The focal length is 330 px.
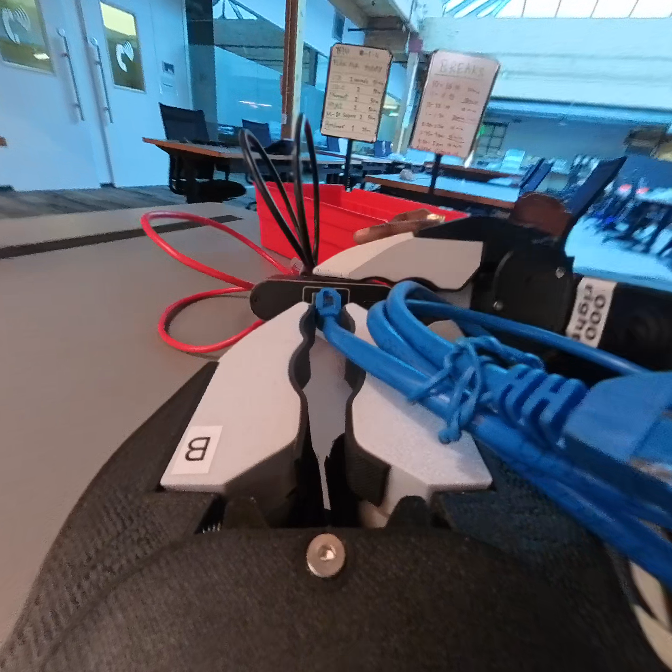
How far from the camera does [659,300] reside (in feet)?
0.446

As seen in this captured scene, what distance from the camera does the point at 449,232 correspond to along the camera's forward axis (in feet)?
0.569

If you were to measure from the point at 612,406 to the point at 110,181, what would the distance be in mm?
5669

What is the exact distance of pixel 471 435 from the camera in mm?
74

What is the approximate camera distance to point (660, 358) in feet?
0.438

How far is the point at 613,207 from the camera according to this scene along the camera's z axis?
16.530 feet

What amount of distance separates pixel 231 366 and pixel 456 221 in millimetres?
142

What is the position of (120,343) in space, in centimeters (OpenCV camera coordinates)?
(-18.5, 0.5, 27.5)

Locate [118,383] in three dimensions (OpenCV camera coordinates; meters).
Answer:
(-0.158, 0.034, 0.233)

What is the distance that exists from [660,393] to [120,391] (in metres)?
0.269

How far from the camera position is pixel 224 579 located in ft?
0.154

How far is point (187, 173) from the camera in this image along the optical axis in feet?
7.692

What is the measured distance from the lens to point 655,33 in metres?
4.617

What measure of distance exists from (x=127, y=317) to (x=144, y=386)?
0.114 metres

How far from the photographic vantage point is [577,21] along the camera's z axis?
4830 mm

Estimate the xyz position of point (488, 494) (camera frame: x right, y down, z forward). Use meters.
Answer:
(0.029, 0.030, 0.063)

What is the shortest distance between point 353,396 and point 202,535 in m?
0.048
